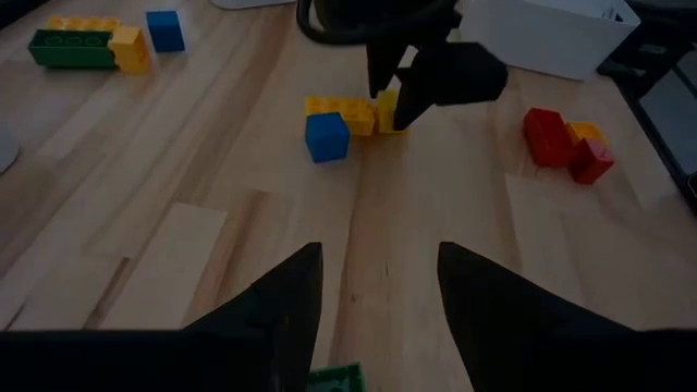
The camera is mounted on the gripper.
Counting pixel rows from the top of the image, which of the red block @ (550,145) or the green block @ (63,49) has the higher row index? the red block
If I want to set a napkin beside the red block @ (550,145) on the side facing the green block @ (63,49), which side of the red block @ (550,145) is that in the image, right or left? left
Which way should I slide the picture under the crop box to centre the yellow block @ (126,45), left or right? right
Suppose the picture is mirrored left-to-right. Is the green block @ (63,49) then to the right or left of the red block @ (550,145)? right
